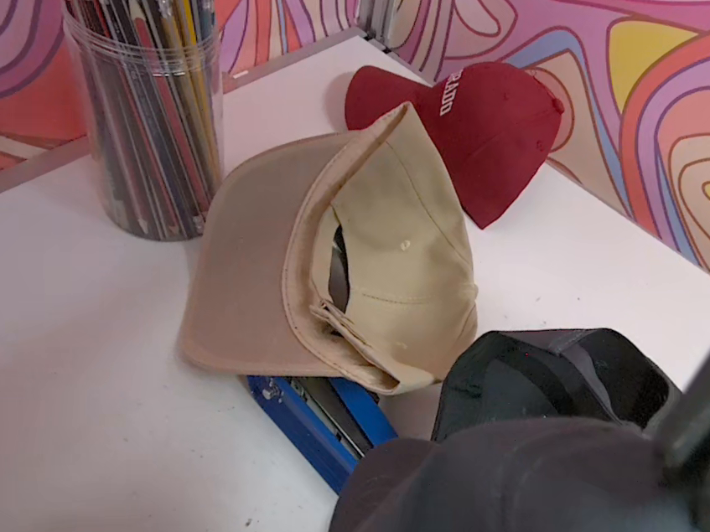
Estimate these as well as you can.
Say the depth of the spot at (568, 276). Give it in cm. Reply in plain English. The spot at (568, 276) is at a depth of 54.0 cm.
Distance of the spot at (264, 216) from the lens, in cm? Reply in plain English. The depth of the spot at (264, 216) is 45.5 cm.
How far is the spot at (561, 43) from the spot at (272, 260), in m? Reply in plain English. The direct distance between the spot at (561, 43) and the spot at (272, 260) works out to 0.447 m.
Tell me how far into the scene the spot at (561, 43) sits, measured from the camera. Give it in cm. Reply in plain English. The distance from the camera to the spot at (561, 43) is 65.9 cm.
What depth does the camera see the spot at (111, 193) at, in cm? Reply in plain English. The distance from the camera to the spot at (111, 193) is 47.7 cm.
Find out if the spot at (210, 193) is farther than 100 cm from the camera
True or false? false
